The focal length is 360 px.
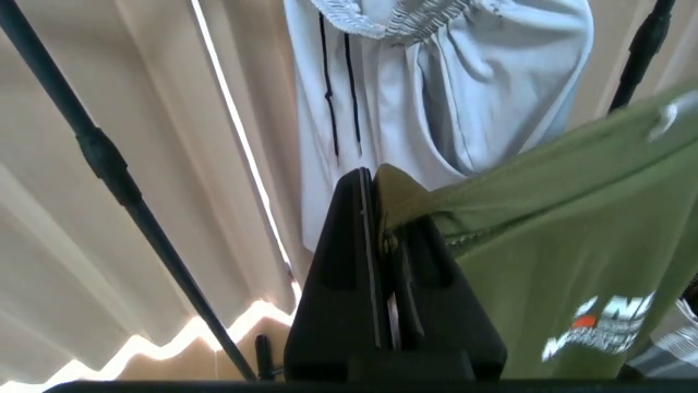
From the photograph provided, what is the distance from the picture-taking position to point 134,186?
0.426m

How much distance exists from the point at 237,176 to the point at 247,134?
8.5cm

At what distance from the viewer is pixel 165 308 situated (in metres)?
0.904

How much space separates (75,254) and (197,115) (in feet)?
1.333

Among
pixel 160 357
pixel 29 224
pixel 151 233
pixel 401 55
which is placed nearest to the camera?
pixel 401 55

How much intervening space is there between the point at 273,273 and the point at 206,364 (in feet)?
1.123

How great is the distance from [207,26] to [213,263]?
52.8 centimetres

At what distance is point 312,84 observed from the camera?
47.6 cm

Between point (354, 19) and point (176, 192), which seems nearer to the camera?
point (354, 19)

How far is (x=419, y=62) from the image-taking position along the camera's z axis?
0.310 m

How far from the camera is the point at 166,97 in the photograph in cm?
56.5

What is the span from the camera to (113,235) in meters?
0.704

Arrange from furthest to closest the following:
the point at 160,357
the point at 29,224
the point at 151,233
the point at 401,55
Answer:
1. the point at 160,357
2. the point at 29,224
3. the point at 151,233
4. the point at 401,55

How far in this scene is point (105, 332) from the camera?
0.879 m

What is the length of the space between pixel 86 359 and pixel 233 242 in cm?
54.0

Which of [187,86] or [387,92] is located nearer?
[387,92]

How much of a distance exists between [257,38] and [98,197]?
41.0 centimetres

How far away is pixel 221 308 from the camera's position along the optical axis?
94.5 cm

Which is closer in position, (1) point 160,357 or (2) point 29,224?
(2) point 29,224

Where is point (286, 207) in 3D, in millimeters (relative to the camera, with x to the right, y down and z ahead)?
(-136, 28, 816)

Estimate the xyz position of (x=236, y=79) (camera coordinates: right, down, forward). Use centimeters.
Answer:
(-18.2, -19.4, 58.7)

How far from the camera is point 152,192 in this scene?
0.663 metres

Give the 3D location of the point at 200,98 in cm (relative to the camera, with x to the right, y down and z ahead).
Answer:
(-24.0, -16.0, 58.1)
